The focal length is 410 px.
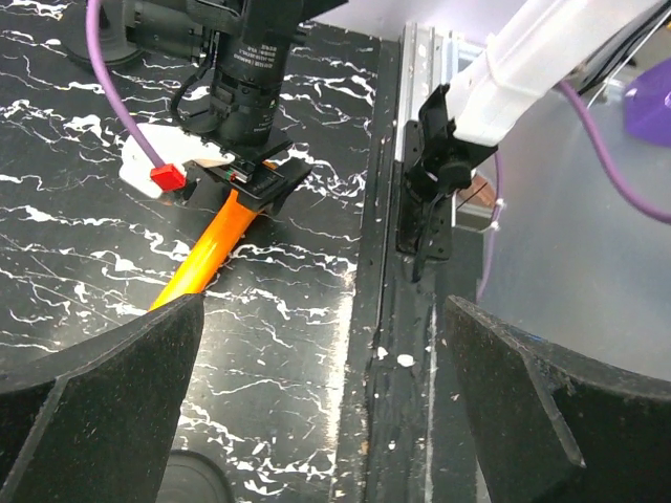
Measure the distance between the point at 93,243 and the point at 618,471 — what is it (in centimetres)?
48.4

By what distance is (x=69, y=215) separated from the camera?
1.465 ft

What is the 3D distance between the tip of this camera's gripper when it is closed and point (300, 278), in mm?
323

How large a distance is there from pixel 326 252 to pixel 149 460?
390mm

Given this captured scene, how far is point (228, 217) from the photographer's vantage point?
0.442 m

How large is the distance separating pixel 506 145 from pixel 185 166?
0.480m

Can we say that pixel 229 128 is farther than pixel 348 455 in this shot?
No

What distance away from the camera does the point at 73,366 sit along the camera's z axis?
8.1 cm

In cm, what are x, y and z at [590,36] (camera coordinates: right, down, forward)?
(19.1, -15.9, 29.5)

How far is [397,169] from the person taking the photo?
0.551 metres

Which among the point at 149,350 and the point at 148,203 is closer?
the point at 149,350

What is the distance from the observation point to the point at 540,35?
30.3cm

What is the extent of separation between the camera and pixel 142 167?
30.2cm

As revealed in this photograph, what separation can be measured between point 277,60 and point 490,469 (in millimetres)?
296

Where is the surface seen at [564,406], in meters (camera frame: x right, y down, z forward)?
(0.044, 0.028, 0.075)

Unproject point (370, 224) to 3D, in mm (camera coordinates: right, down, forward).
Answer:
(54, -38, 516)

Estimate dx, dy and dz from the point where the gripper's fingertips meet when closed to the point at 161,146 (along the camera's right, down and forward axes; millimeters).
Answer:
(-122, -99, 156)

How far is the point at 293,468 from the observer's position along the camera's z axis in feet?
1.321

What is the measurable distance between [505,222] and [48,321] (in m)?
0.550

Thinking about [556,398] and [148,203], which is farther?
[148,203]

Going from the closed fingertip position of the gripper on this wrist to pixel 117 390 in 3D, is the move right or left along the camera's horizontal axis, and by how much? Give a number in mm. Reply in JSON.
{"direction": "left", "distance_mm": 44}

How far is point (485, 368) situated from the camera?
11.1 cm

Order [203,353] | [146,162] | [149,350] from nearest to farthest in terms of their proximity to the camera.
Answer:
[149,350] < [146,162] < [203,353]

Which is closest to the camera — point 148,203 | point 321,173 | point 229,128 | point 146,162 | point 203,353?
point 146,162

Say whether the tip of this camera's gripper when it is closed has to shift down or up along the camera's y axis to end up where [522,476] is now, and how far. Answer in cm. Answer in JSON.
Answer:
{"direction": "down", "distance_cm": 3.2}

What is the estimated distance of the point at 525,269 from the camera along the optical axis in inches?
20.91

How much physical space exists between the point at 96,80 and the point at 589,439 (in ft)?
1.994
